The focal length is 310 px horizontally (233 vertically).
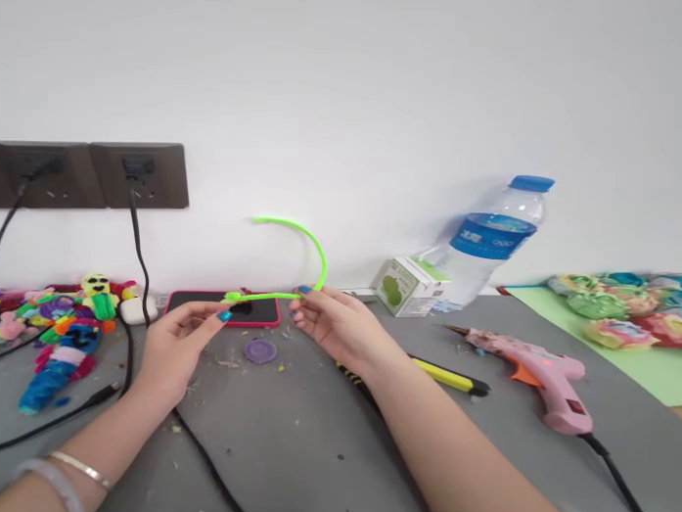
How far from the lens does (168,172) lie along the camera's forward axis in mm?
260

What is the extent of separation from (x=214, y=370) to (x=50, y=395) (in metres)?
0.16

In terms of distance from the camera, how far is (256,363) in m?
0.32

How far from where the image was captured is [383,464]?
275 mm

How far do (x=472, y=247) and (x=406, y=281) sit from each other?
85mm

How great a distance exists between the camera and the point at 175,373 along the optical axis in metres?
0.23

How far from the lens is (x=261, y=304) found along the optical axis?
0.41 m

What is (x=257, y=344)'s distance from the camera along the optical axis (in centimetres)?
33.1

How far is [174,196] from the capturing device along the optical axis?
0.28 metres

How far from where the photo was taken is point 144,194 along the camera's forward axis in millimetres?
264

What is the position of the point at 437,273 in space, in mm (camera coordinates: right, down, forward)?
(105, 28, 425)

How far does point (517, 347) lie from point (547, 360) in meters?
0.03

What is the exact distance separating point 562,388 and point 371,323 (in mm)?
202

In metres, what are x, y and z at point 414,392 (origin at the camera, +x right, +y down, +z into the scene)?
(0.053, 0.145, 0.275)

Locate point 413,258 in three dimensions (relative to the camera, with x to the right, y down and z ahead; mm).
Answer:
(84, 5, 451)

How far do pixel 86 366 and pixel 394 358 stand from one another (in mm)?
306

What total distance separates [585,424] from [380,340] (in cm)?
19.5

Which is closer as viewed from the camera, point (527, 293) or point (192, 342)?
point (192, 342)

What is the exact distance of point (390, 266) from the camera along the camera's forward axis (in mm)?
448
